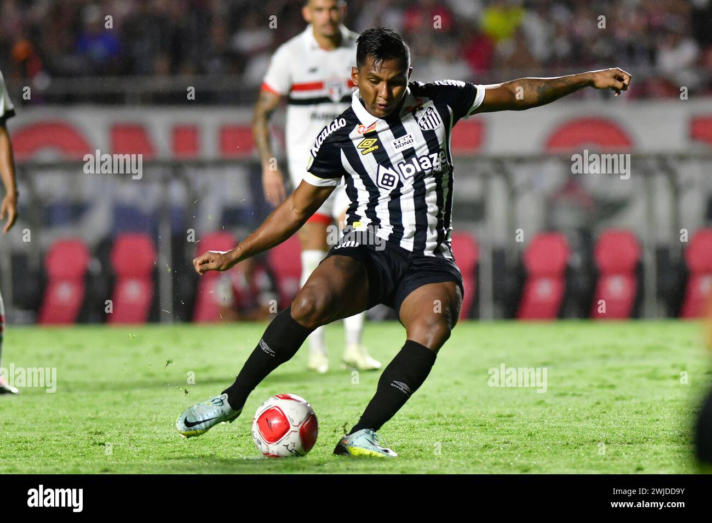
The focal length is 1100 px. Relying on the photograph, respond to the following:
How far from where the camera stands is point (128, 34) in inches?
628

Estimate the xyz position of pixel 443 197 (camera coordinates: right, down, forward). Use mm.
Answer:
(448, -328, 5590)

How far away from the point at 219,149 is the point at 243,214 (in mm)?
1644

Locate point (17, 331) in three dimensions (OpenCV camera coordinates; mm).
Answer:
(-3806, 785, 12320)

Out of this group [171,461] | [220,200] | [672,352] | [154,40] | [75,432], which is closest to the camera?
[171,461]

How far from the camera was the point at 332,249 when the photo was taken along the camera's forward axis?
220 inches

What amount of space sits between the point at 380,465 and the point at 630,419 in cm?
195

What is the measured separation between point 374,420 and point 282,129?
9.29 meters

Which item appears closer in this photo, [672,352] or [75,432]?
[75,432]

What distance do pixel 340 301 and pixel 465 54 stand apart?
1119 cm

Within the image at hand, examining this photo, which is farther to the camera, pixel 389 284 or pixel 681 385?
pixel 681 385

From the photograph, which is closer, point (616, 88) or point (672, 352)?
point (616, 88)

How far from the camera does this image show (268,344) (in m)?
5.24

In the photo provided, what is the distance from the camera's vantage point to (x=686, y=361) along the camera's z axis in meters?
8.73

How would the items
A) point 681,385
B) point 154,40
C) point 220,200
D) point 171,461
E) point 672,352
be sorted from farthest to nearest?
point 154,40 → point 220,200 → point 672,352 → point 681,385 → point 171,461

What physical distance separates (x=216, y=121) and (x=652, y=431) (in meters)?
9.71

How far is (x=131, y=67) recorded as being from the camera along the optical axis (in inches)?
619

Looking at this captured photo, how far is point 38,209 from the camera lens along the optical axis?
13.1 meters

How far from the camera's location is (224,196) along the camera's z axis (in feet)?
42.9

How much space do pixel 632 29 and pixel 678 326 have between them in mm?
5612

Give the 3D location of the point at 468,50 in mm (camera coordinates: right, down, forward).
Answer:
(1624, -3061, 15898)

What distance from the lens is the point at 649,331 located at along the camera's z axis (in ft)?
37.0

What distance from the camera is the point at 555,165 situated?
1319cm
